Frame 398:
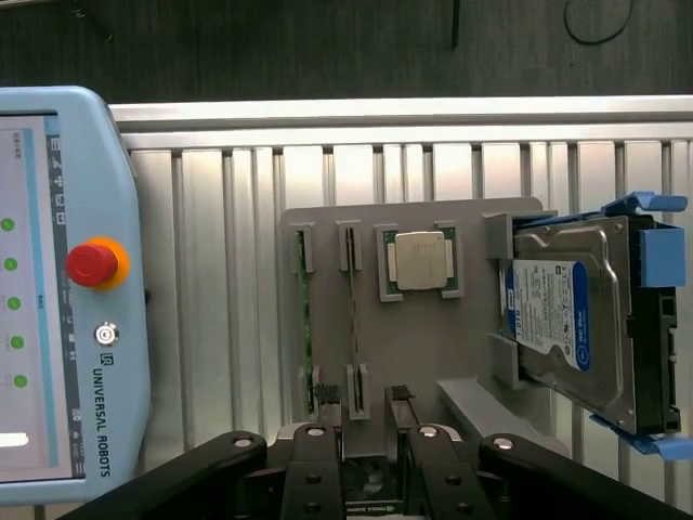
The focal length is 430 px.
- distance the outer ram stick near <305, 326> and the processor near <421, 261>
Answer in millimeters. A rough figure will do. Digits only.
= 100
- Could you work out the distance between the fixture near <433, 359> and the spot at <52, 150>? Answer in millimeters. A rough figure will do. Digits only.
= 317
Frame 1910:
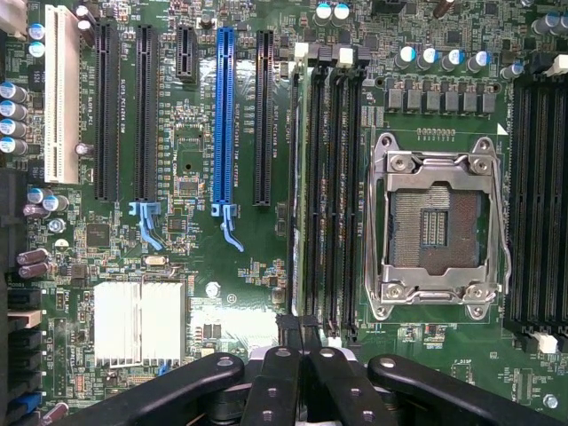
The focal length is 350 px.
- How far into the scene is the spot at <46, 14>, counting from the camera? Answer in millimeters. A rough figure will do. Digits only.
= 167
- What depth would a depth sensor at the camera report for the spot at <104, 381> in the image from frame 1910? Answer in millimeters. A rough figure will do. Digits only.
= 189
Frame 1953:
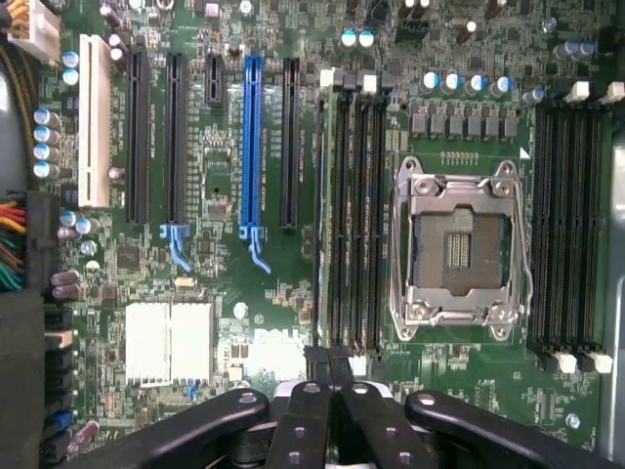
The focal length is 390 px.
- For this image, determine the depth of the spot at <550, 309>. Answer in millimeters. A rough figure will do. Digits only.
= 218
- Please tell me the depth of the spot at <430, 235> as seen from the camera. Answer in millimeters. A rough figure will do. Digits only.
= 215
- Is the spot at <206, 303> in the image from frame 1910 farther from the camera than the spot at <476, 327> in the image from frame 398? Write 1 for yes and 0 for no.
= 0
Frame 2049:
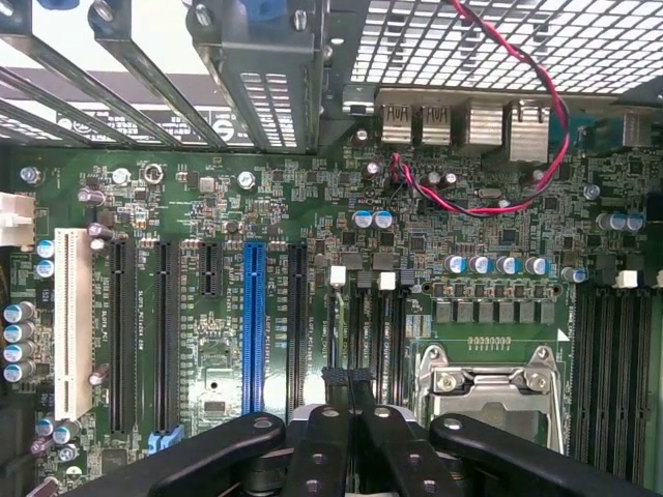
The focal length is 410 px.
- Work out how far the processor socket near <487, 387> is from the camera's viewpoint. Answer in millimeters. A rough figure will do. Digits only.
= 197
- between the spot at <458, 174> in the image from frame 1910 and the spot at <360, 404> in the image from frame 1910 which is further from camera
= spot at <458, 174> in the image from frame 1910
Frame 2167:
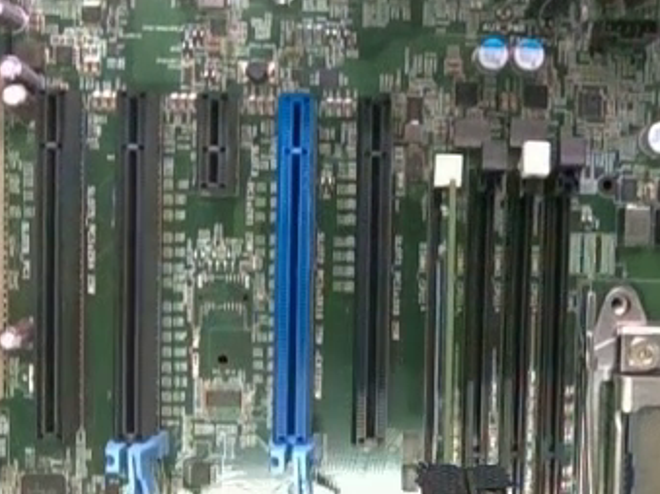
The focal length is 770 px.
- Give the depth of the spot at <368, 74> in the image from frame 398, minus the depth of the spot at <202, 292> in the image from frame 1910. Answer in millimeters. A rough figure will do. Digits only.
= 999
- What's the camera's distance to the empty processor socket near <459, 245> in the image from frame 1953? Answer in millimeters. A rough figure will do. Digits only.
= 216
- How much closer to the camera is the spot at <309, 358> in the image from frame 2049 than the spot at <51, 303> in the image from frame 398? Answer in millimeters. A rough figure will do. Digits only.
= 100
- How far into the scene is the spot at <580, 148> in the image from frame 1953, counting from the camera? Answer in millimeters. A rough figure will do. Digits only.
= 217
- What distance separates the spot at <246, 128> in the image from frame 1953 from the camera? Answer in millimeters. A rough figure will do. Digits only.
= 204
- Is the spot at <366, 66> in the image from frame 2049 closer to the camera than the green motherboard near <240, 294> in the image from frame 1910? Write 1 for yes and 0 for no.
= 1
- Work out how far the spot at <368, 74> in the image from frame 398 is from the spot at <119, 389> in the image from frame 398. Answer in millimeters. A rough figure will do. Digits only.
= 1108
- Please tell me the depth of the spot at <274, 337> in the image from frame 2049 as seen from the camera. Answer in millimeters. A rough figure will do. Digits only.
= 198
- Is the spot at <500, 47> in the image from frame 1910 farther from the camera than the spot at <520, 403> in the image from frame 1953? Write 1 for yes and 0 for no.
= 0
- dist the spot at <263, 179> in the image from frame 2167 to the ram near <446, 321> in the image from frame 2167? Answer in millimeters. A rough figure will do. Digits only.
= 62
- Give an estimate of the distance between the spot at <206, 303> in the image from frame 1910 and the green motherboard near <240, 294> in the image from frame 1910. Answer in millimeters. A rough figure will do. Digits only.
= 19
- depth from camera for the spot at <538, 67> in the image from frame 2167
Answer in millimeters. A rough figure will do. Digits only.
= 193
